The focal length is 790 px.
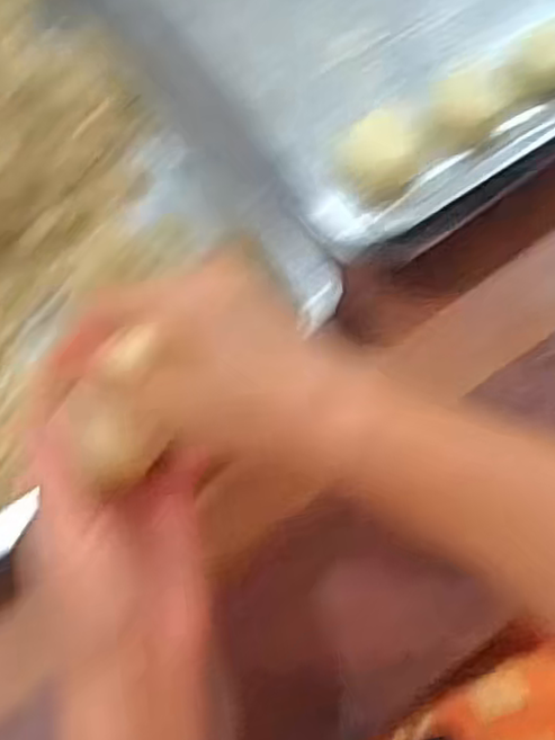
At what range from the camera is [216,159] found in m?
0.541

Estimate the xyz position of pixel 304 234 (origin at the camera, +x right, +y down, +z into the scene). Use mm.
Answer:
(18, -86, 493)

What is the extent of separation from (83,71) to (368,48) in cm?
22.1

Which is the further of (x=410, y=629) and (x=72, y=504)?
(x=410, y=629)

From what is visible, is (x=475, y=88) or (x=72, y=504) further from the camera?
(x=475, y=88)

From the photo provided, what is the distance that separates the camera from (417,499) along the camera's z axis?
353mm

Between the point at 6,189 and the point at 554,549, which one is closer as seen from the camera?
the point at 554,549

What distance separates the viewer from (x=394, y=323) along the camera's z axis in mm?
547

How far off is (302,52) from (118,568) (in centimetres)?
39.9

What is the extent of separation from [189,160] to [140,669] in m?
0.353

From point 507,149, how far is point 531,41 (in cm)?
13.1

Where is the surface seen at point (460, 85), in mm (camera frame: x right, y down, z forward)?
(132, -205, 546)

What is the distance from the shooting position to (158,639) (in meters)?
0.339

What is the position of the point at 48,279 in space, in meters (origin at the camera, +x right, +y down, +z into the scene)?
(-0.155, -0.064, 0.555)

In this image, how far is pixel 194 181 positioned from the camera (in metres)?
0.558

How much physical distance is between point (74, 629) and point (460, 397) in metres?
0.300

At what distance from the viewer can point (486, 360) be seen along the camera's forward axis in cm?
53.4

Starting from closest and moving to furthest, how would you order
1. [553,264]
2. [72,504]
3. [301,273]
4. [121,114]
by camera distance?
1. [72,504]
2. [301,273]
3. [553,264]
4. [121,114]

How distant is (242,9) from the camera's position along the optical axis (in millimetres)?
589

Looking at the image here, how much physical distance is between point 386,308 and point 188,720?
301 millimetres

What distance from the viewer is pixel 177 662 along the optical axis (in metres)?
0.342

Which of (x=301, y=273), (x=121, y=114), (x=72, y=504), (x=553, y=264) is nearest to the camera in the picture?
(x=72, y=504)

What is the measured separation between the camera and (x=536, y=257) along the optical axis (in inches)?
21.50
